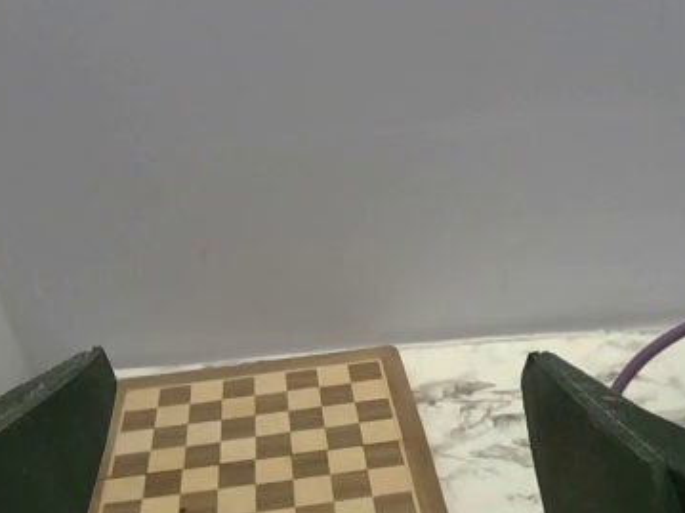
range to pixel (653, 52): 67 centimeters
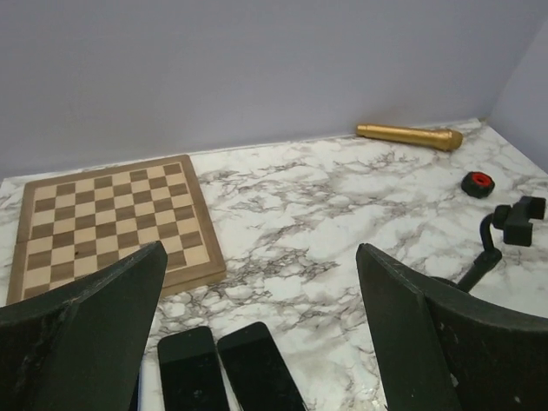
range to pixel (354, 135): 80 centimeters
